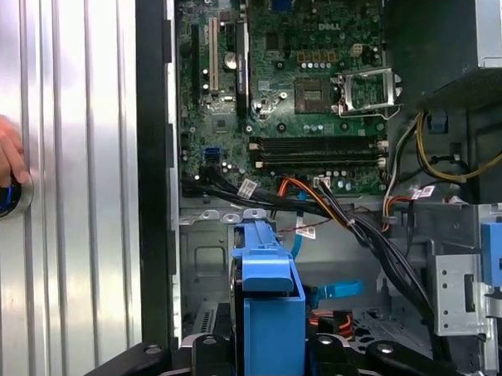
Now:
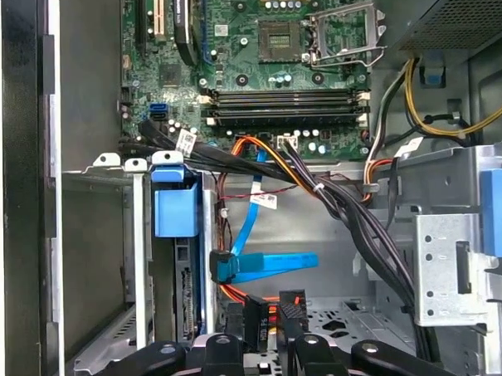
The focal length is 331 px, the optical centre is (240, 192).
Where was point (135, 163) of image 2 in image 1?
[230, 217]
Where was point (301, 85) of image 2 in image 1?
[331, 132]
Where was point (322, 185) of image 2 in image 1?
[353, 220]
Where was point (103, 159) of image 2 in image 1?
[206, 215]
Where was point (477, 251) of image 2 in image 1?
[479, 281]
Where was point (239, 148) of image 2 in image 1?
[284, 188]
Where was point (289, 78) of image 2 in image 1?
[321, 127]
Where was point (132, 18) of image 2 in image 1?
[188, 74]
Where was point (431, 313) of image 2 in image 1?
[446, 326]
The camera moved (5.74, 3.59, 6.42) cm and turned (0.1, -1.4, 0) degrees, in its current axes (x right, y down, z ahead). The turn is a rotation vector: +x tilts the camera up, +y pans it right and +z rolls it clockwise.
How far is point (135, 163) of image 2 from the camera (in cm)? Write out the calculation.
Match in image 1: (230, 217)
Lens distortion: small
Without the rotation = (230, 217) rotated by (-0.1, 1.4, 0) degrees = (238, 218)
Shift in x = 238 - 135 = 103 px
Pixels from centre = 238 - 240 = -2 px
Depth = (focal length · move right - pixels from centre · move ahead) / shift = (331 · 5.74 - (-2) · 6.42) / 103 = (1899.94 - (-12.84)) / 103 = 1912.78 / 103 = 18.6 cm
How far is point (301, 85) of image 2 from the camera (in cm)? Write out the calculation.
Match in image 1: (331, 132)
Lens distortion: small
Without the rotation = (331, 132) rotated by (-0.1, 1.4, 0) degrees = (340, 132)
Shift in y = 132 - 85 = 47 px
Pixels from centre = 132 - 192 = -60 px
Depth = (focal length · move down - pixels from centre · move ahead) / shift = (331 · 3.59 - (-60) · 6.42) / 47 = (1188.29 - (-385.2)) / 47 = 1573.49 / 47 = 33.5 cm
